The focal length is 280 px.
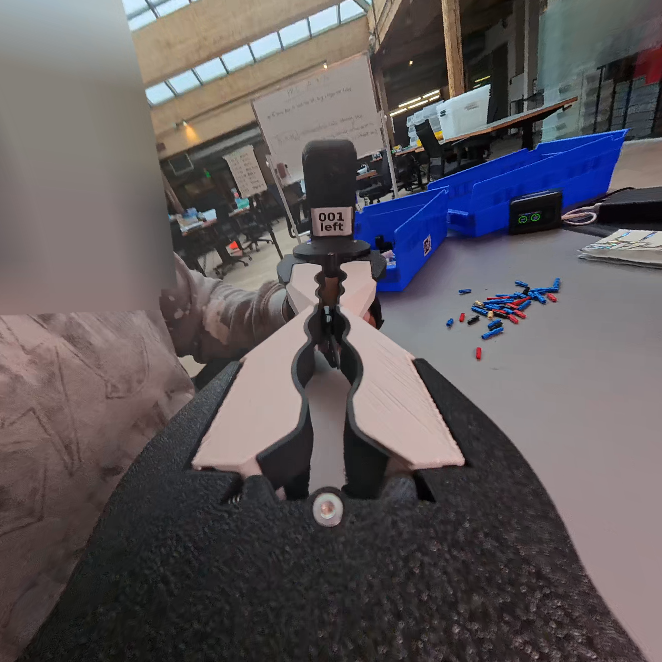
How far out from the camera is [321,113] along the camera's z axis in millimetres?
2112

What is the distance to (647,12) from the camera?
306.8cm

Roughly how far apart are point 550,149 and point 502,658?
0.924 m

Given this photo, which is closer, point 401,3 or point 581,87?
point 581,87

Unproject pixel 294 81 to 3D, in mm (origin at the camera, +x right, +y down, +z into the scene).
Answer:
(-263, -1786, 1991)

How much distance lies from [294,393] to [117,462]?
0.704 feet

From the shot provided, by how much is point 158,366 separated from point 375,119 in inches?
101.21

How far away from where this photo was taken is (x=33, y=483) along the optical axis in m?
0.160

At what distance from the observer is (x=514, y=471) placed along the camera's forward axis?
6.2cm

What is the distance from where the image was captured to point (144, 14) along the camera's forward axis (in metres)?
4.231

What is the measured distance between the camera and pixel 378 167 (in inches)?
158.76

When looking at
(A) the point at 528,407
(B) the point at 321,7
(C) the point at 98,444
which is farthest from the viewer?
(B) the point at 321,7

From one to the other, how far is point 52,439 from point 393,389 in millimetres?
219

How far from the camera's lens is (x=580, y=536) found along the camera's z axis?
0.489ft

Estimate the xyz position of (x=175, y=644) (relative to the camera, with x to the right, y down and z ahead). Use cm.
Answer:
(-2.1, 4.2, 3.8)

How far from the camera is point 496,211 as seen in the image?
538mm

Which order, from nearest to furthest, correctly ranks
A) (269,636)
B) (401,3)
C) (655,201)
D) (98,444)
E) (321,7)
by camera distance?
(269,636) < (98,444) < (655,201) < (321,7) < (401,3)

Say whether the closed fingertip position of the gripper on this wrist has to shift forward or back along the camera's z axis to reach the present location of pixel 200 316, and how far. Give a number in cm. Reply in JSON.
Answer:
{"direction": "forward", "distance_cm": 24.5}

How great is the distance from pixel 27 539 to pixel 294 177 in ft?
8.387

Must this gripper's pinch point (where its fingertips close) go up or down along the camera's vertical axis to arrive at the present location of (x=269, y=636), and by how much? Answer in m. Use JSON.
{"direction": "down", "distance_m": 0.056}

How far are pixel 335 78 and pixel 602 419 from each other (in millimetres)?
2635

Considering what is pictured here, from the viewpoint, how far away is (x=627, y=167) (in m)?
2.829

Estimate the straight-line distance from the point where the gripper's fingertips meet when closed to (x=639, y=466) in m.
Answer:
0.208

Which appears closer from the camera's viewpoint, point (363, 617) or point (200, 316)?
point (363, 617)

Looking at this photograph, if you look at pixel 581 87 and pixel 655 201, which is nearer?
pixel 655 201

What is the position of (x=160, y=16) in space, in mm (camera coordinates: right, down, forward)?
(-2363, -4364, 3857)

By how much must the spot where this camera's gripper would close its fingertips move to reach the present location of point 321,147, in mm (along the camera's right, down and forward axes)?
(-8, -131, 68)
